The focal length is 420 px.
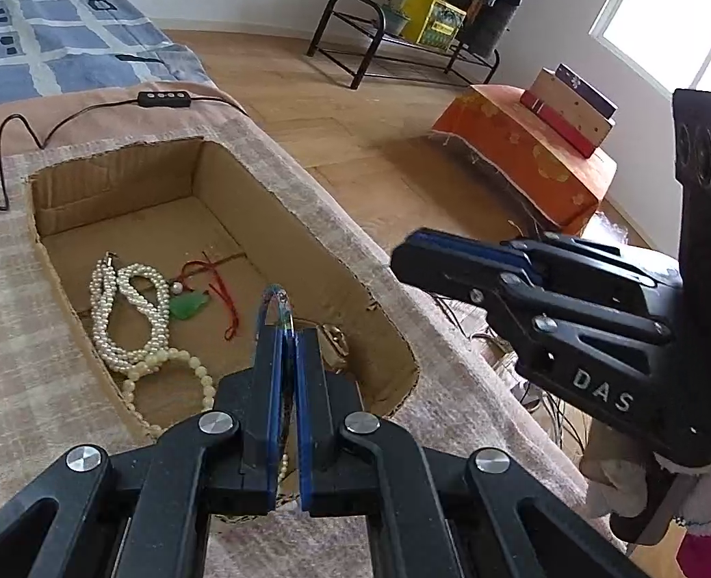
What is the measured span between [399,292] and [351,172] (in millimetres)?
863

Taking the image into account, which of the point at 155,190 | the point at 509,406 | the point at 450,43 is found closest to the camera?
the point at 155,190

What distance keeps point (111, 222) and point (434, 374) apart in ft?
0.98

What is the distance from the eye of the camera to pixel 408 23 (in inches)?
69.69

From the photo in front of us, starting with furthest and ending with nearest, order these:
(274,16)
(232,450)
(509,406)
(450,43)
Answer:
(450,43)
(274,16)
(509,406)
(232,450)

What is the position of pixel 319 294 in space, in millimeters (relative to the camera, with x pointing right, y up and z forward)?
(-26, -4, 315)

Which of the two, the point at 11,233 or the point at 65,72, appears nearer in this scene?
the point at 11,233

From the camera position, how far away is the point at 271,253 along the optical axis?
0.33 meters

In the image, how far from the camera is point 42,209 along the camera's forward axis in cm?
24.0

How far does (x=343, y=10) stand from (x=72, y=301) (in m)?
1.98

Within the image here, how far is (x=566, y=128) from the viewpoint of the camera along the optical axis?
1.56m

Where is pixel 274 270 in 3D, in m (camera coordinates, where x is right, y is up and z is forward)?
(-0.064, 0.015, 0.331)

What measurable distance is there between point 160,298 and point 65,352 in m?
0.08

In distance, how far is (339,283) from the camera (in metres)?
0.30

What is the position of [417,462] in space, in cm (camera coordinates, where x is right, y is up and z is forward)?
(1.2, -3.2, 7.2)

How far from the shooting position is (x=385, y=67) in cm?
207.5

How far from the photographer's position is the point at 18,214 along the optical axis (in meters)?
0.26

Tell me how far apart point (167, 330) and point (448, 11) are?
2167mm

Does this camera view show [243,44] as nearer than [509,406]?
No

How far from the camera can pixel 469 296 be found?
153mm

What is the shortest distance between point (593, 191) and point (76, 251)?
1546 millimetres

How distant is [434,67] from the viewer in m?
2.64

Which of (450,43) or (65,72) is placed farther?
(450,43)
